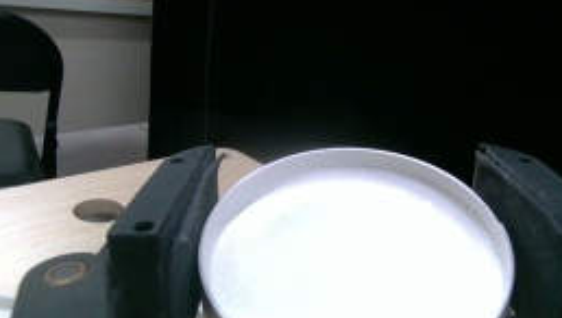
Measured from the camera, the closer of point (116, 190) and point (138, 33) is point (116, 190).
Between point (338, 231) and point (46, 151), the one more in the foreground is point (338, 231).
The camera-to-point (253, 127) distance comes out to 61.0 inches.
